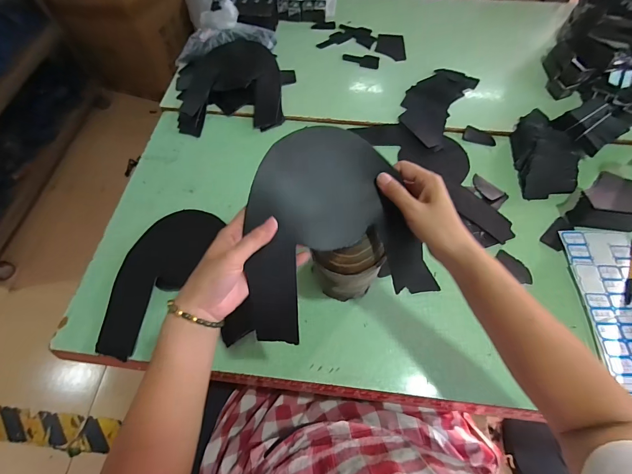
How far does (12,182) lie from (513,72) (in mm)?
1869

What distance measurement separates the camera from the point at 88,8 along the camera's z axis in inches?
53.25

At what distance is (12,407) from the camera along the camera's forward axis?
111.3cm

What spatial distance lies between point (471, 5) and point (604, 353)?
90.1 cm

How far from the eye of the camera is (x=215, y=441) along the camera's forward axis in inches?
19.09

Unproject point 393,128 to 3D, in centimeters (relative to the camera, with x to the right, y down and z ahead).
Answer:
(16.8, -23.4, 70.3)

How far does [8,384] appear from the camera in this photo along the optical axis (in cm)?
115.7

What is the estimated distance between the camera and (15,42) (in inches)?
48.73

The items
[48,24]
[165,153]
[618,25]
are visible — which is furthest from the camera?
[48,24]

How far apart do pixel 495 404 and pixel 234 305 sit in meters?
0.390

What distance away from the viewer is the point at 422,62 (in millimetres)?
793

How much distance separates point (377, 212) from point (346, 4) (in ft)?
2.693

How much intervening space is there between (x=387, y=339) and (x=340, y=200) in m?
0.249

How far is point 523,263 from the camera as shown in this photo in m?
0.551

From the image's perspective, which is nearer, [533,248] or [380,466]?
[380,466]

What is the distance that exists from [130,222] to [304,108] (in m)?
0.431

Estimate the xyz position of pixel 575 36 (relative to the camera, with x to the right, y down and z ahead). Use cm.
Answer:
(56.3, -43.3, 70.7)

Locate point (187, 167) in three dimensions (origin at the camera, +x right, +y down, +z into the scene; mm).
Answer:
(-264, -142, 667)

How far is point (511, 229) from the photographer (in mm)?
583

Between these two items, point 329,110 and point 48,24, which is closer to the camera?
point 329,110

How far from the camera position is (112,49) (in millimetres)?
1484

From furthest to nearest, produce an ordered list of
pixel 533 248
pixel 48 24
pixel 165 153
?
pixel 48 24
pixel 165 153
pixel 533 248

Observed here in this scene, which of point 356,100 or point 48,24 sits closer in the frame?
point 356,100
